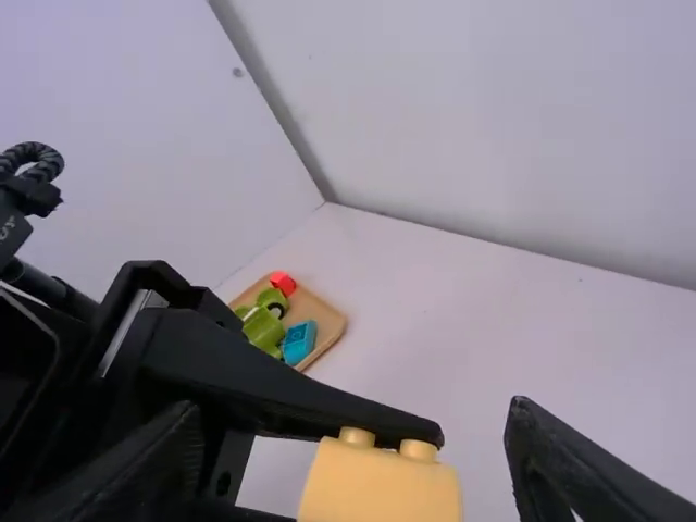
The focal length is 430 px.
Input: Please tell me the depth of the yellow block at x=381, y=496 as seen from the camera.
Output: 0.086 meters
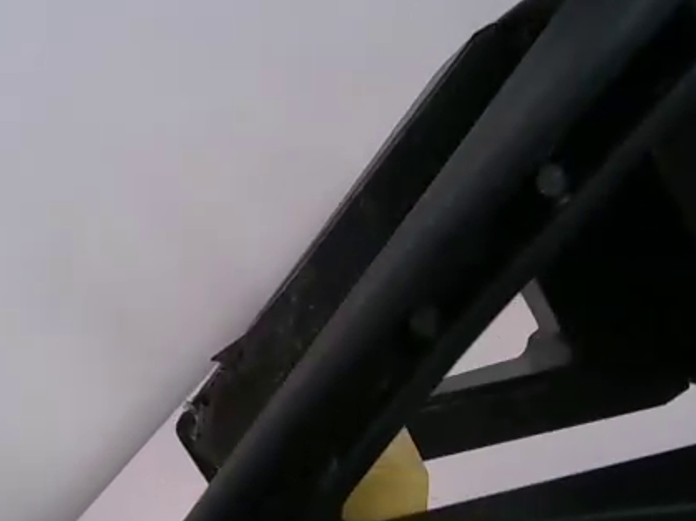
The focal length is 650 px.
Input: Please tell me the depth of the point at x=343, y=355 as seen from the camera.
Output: 0.057 meters
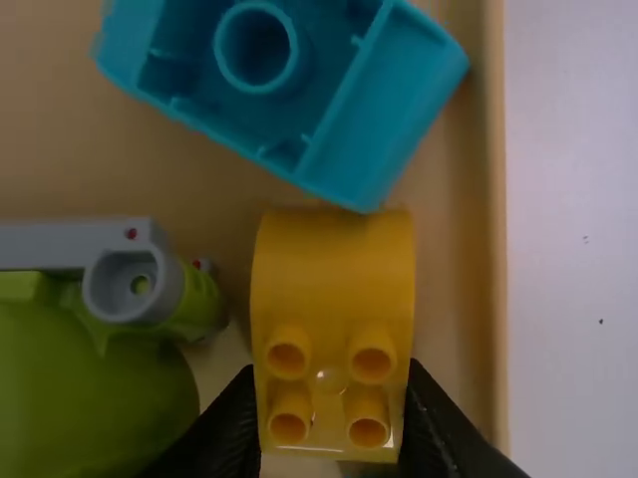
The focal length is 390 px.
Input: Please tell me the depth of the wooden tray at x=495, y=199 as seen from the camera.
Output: 0.084 meters
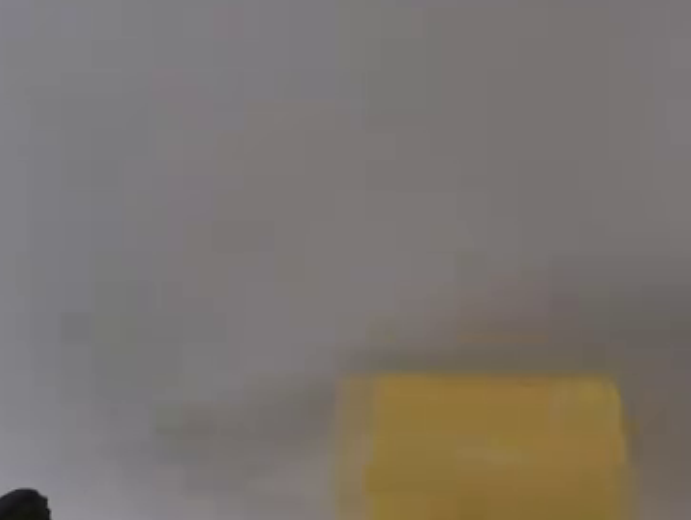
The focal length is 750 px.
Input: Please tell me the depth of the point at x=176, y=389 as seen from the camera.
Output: 0.106 meters
